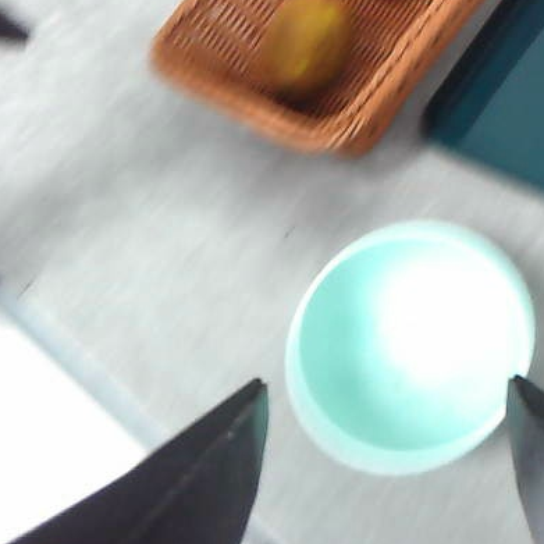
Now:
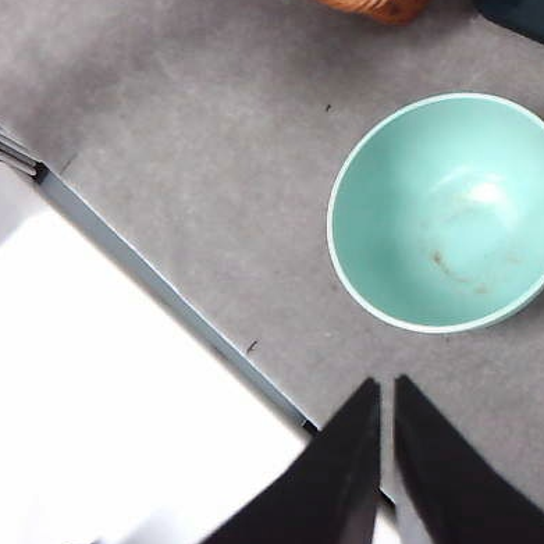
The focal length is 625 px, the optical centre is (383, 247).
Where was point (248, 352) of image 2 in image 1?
hidden
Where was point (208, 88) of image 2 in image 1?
[169, 214]
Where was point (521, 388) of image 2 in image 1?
[486, 522]
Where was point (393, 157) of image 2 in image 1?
[351, 287]
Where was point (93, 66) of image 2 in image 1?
[54, 192]
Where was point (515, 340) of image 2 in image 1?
[478, 469]
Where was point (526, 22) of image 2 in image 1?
[473, 155]
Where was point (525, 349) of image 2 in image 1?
[488, 479]
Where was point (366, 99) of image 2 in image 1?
[325, 225]
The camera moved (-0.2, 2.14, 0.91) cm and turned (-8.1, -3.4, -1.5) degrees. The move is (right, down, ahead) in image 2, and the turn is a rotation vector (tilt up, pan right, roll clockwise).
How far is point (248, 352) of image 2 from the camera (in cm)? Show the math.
Same point in image 1: hidden, so can't triangulate
Estimated depth ≈ 36.9 cm
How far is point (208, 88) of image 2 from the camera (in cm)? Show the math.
Same point in image 1: (169, 214)
Lens distortion: small
Without the rotation = (169, 214) rotated by (8.1, 3.4, 1.5) degrees = (208, 120)
Disparity in y = 120 - 88 = 32 px
Pixels from centre = 120 - 247 = -127 px
Depth = (focal length * move down - pixels from centre * move ahead) / disparity = (625 * 2.14 - (-127) * 0.91) / 32 = (1337.5 - (-115.57)) / 32 = 1453.07 / 32 = 45.4 cm
